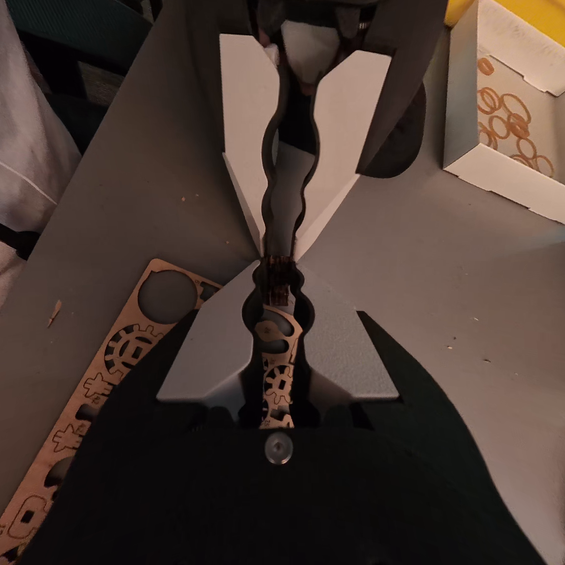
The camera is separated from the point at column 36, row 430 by 0.112m.
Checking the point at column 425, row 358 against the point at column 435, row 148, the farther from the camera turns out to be the point at column 435, row 148.
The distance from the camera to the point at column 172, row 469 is 0.047m.
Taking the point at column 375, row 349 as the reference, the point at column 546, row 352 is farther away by 0.135m.
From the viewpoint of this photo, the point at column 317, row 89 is 0.096m away.
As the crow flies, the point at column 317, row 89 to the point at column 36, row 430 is 0.198m.
